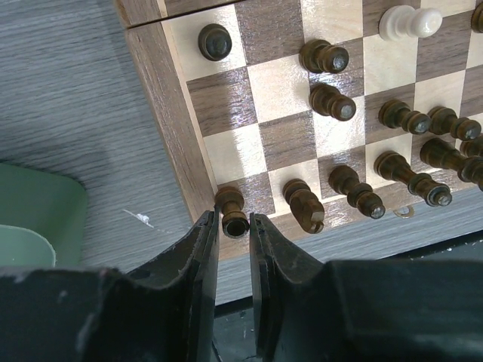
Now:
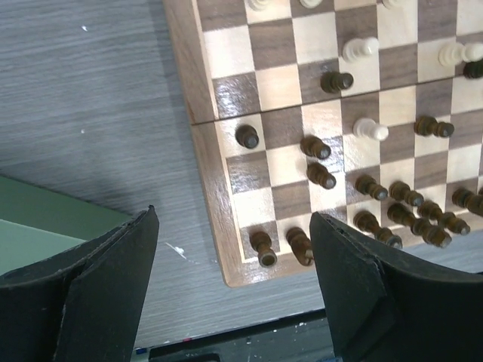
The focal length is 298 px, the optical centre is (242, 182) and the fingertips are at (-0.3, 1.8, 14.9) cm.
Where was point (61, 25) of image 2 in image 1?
out of view
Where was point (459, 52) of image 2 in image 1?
out of view
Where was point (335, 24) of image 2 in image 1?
out of view
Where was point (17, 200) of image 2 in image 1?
out of view
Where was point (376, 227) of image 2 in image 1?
[409, 173]
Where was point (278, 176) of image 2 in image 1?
[268, 107]
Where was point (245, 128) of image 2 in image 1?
[210, 27]
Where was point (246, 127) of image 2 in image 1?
[212, 26]
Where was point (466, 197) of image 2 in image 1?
out of view
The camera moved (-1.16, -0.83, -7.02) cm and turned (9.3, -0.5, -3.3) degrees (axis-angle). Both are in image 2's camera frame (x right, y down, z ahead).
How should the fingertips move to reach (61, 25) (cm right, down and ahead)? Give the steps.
Match in image 1: out of view, so can't triangulate
Estimated depth ≈ 20.3 cm
Right of the camera ≈ -12.5 cm
Down from the camera ≈ -10.9 cm
From the fingertips = (right, down, depth) - fingertips = (-12.5, -10.9, 20.3) - (-0.3, 1.8, 14.9) = (-12.2, -12.7, 5.4) cm
Is that point where the fingertips would close? no
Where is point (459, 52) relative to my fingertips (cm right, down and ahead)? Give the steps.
Match in image 1: out of view, so can't triangulate
Estimated depth ≈ 20.4 cm
Right of the camera ≈ 15.2 cm
Down from the camera ≈ -9.1 cm
From the fingertips = (right, down, depth) - fingertips = (15.2, -9.1, 20.4) - (-0.3, 1.8, 14.9) = (15.5, -10.9, 5.5) cm
Is that point where the fingertips would close? no
